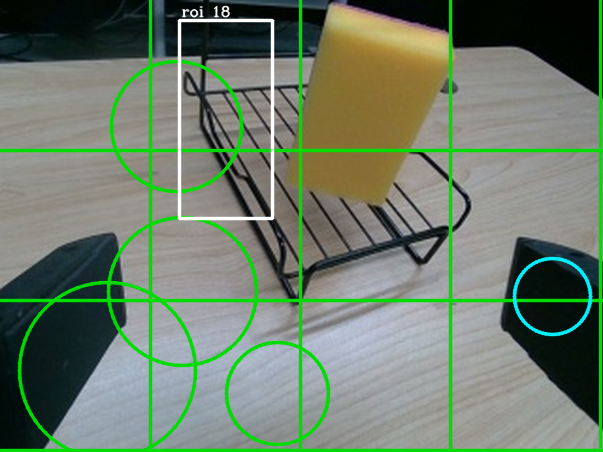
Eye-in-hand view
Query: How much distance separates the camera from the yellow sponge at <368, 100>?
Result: The depth of the yellow sponge at <368, 100> is 23.1 cm.
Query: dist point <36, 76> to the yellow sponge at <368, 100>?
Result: distance from point <36, 76> to the yellow sponge at <368, 100> is roughly 31.6 cm
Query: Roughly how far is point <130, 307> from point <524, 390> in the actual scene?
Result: The actual distance between point <130, 307> and point <524, 390> is close to 24.4 cm.
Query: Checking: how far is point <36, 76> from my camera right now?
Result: Along the camera's viewing axis, point <36, 76> is 35.8 cm out.
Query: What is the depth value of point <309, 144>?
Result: Along the camera's viewing axis, point <309, 144> is 25.2 cm out.
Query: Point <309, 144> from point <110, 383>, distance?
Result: Taking depth into account, point <309, 144> and point <110, 383> are 17.4 cm apart.
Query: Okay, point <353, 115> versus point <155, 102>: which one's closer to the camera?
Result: Comparing point <353, 115> and point <155, 102>, the smaller distance from the camera belongs to point <353, 115>.
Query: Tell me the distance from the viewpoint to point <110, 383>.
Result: In this image, the depth of point <110, 383> is roughly 20.3 cm.
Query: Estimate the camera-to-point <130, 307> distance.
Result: In camera coordinates, point <130, 307> has a depth of 23.3 cm.
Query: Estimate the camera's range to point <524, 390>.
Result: Relative to the camera, point <524, 390> sits at a depth of 26.0 cm.
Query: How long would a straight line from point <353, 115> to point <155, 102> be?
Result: Point <353, 115> and point <155, 102> are 21.8 cm apart.
